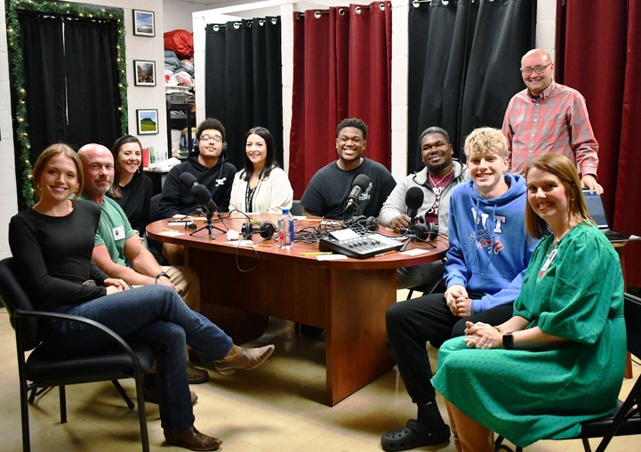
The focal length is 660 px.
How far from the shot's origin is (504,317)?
239 cm

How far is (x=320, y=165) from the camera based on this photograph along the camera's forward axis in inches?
213

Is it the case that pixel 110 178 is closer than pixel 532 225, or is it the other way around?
pixel 532 225

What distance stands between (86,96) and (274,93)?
1.53 metres

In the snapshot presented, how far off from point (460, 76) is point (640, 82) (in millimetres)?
1124

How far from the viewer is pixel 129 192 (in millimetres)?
3668

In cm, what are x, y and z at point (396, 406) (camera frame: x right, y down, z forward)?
(33, 77, 284)

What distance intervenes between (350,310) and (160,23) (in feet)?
12.0

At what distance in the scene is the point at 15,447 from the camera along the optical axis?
8.25 ft

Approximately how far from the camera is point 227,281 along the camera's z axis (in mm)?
3441

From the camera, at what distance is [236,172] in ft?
14.0

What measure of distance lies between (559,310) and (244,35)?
15.0 ft

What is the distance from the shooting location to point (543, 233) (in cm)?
213

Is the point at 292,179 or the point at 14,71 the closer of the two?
the point at 14,71

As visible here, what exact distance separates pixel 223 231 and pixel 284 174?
84cm

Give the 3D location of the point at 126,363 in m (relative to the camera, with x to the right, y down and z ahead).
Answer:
(-0.64, 0.45, 2.17)

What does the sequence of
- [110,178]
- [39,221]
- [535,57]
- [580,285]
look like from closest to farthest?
[580,285] → [39,221] → [110,178] → [535,57]

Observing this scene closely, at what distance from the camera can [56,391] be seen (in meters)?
3.03

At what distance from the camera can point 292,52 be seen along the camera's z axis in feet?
18.0

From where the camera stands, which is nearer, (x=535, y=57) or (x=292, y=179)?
(x=535, y=57)

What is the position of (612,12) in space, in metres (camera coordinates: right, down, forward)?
(1.72, -1.25, 3.88)

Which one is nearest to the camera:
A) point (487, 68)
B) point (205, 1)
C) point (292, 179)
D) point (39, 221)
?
point (39, 221)

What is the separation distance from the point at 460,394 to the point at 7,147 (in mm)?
3826
